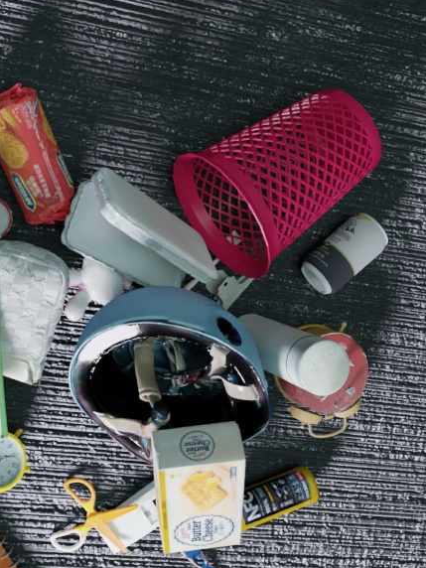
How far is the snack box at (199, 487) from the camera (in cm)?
113.2
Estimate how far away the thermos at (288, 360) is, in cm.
115.5
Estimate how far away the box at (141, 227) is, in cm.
115.9
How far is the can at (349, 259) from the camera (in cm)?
126.2
